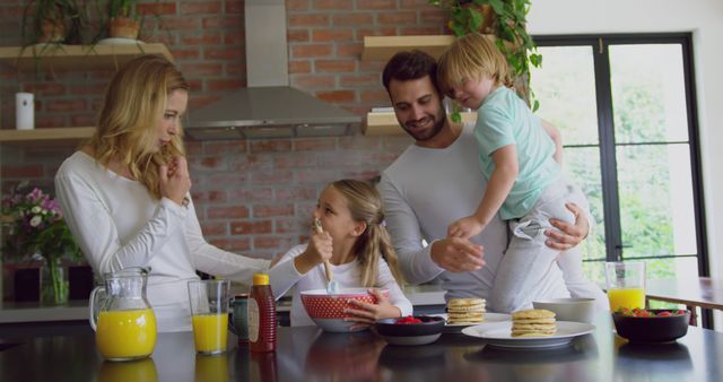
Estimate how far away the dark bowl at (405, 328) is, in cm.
132.6
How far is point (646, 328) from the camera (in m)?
1.268
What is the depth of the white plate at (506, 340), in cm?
129.3
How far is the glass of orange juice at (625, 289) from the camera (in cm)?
157.1
